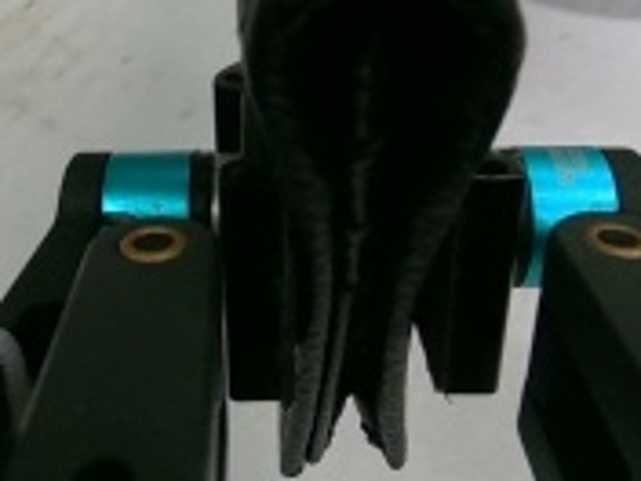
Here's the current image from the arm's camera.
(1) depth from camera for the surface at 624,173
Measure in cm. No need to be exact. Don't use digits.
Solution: nine centimetres
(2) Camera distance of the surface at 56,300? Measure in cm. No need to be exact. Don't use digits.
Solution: eight centimetres
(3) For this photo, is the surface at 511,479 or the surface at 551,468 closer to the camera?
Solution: the surface at 551,468
